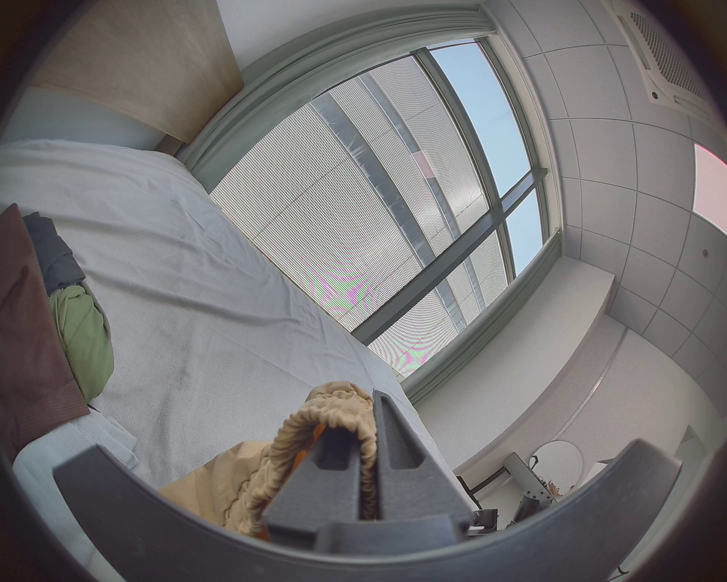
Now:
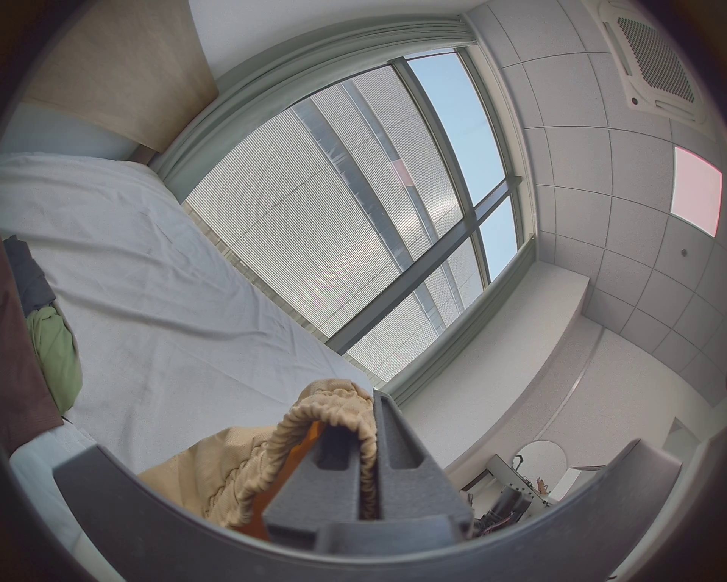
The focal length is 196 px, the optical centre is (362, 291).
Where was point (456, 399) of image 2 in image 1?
[476, 395]
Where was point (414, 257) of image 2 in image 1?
[435, 251]
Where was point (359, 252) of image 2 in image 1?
[379, 245]
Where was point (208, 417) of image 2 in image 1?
[247, 402]
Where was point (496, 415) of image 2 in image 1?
[516, 412]
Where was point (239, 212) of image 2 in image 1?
[265, 204]
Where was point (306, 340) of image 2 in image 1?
[334, 330]
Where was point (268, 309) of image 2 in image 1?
[296, 300]
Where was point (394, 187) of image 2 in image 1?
[415, 180]
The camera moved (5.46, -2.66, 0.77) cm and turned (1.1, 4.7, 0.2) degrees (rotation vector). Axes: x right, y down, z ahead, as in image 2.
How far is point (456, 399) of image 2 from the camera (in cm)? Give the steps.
Match in image 1: (476, 395)
Lens distortion: too large to triangulate
Depth by eye ~ 167.9 cm
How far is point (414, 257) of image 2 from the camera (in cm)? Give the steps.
Match in image 1: (435, 251)
Lens distortion: small
Without the rotation = (435, 251) rotated by (-1.1, -4.7, -0.2) degrees = (417, 256)
Shift in x = 417 - 414 = 3 px, too small to triangulate
Depth by eye ~ 157.1 cm
